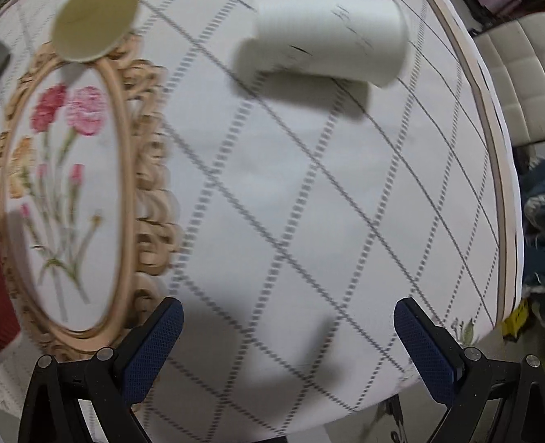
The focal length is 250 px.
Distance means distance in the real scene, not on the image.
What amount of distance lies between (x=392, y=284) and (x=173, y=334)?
0.506 feet

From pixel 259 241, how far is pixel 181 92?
0.114m

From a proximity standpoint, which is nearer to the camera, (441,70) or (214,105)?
(214,105)

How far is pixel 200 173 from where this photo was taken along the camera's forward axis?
151mm

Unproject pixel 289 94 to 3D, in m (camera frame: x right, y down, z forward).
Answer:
(0.010, -0.087, 0.157)

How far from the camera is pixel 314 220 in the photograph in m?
0.161

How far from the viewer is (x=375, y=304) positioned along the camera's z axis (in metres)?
0.169

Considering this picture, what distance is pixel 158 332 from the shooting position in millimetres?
84

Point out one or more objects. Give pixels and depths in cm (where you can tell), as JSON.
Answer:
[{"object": "cream chair", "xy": [535, 76]}, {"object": "white cup", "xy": [323, 41], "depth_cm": 11.0}]

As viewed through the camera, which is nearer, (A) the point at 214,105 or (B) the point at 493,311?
(A) the point at 214,105

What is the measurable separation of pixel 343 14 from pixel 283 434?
12.10 inches

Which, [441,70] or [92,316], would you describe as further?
[441,70]

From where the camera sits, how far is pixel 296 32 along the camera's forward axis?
0.352 ft

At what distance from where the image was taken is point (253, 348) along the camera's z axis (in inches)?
6.21

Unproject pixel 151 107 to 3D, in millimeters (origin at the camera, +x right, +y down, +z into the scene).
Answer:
(-84, -78, 145)

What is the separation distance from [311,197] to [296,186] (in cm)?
1.2

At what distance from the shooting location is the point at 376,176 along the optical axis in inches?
6.58

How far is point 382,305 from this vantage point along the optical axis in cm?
17.0
